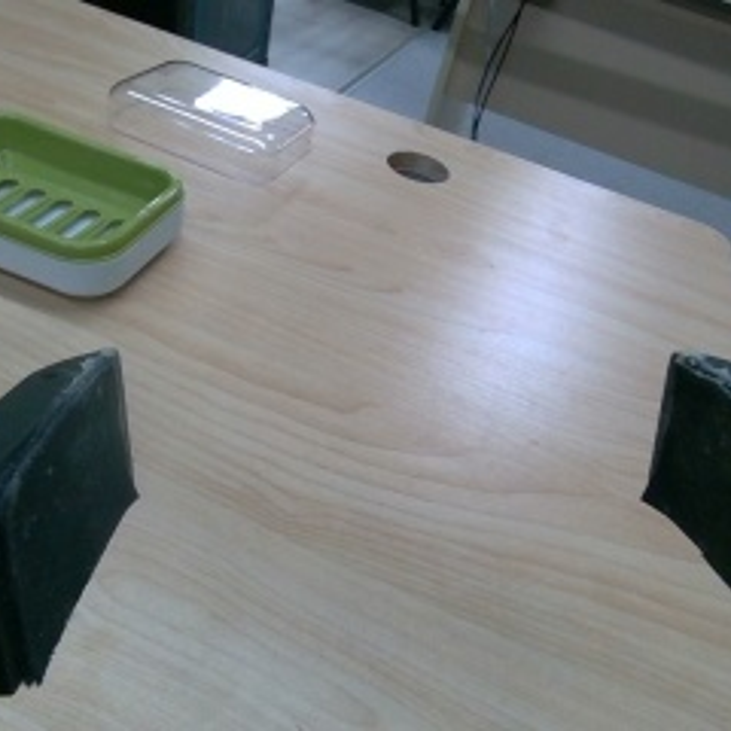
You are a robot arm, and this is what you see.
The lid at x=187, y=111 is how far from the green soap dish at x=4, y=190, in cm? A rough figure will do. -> They're about 14 cm apart.
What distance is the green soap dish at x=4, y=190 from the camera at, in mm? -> It's roughly 362 mm from the lens.
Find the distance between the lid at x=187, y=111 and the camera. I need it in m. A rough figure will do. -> The depth is 0.44 m.
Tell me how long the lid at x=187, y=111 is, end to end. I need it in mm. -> Somewhere around 134 mm.
